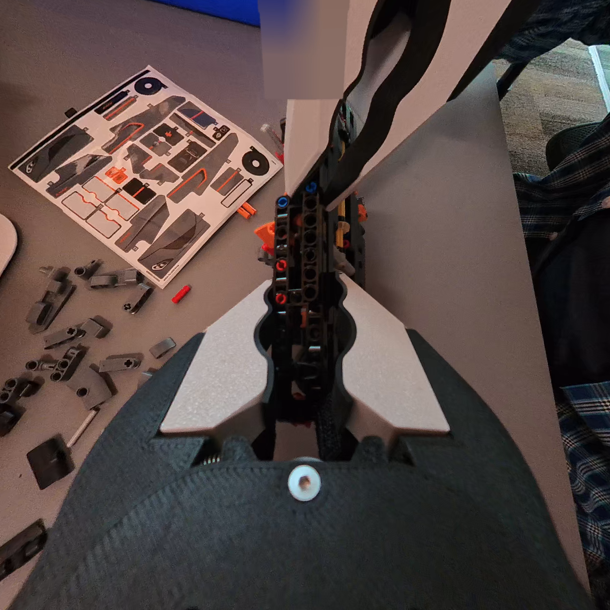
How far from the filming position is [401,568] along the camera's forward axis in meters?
0.040

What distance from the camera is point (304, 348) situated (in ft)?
0.369

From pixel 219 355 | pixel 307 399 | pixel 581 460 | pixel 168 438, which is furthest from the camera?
pixel 581 460

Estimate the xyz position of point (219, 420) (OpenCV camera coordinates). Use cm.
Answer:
(-2.1, 2.9, 6.4)

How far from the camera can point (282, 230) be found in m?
0.124

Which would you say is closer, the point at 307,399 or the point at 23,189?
the point at 307,399

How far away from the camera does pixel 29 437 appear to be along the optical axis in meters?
0.164

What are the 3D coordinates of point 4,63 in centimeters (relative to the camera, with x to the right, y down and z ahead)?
(-26.7, -21.5, 23.0)

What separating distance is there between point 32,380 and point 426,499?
0.783 ft

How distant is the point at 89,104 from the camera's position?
9.02 inches

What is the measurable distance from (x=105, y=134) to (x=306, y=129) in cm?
22.0

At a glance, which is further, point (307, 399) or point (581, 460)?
point (581, 460)

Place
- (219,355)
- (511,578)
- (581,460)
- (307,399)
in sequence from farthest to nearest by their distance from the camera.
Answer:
(581,460) → (307,399) → (219,355) → (511,578)

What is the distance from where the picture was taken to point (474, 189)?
0.253 metres

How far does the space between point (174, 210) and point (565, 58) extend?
2.528m

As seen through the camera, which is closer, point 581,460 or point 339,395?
point 339,395

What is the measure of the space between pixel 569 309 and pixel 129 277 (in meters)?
0.361

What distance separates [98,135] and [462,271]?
0.333 metres

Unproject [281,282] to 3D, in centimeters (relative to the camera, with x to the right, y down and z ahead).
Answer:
(-1.1, -1.0, 11.8)

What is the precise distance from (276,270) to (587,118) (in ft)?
7.462

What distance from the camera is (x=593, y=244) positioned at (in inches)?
8.78

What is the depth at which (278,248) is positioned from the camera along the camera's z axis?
0.123m

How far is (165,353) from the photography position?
18.6 centimetres
